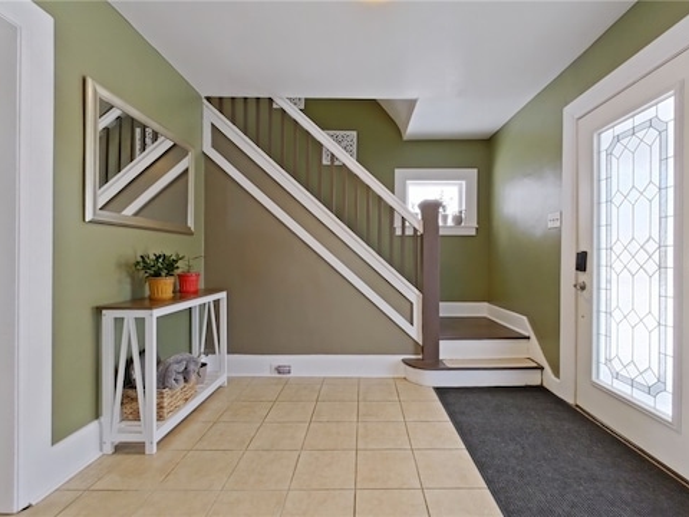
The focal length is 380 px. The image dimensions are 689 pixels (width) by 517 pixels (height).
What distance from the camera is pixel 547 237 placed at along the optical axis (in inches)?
115

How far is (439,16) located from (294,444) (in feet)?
8.28

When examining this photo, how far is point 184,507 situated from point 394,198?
8.18ft

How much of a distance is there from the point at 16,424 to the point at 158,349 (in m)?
1.12

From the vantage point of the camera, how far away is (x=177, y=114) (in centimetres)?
296

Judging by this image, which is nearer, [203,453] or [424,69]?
[203,453]

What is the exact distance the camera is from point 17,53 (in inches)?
63.7

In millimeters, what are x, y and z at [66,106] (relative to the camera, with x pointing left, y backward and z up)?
(1301, -1878, 714)

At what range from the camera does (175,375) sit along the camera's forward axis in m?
2.37

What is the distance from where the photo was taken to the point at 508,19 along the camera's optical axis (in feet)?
6.98

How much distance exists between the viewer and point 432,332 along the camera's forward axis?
316 cm

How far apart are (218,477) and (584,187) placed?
269 cm

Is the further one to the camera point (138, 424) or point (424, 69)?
point (424, 69)

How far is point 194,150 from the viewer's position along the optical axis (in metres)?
3.25

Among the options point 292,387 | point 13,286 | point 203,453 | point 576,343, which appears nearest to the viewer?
point 13,286

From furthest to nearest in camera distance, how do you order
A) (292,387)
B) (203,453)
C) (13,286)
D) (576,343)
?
(292,387)
(576,343)
(203,453)
(13,286)

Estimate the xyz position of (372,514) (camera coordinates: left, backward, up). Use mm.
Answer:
(-117, -1526, -1023)

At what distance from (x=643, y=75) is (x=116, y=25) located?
9.43 feet

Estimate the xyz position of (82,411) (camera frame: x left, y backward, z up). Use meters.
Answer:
(1.29, -1.98, -0.76)

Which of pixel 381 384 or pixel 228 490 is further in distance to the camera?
pixel 381 384

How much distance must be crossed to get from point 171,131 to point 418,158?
268 cm

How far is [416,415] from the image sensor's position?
248 centimetres

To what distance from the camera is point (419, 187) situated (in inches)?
178
